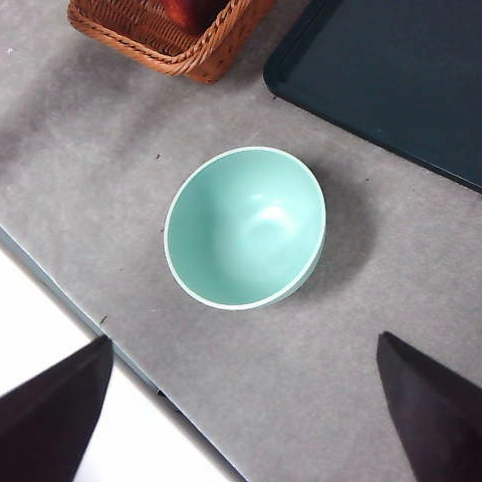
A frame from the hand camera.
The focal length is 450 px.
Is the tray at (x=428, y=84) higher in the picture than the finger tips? yes
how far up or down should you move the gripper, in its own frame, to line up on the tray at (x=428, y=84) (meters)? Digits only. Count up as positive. 0.056
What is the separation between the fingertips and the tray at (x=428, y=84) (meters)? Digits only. 0.310
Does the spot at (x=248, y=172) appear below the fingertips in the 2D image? no
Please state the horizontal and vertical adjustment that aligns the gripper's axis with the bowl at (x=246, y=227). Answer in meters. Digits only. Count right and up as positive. (0.001, -0.051)
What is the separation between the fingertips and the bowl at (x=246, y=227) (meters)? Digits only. 0.247
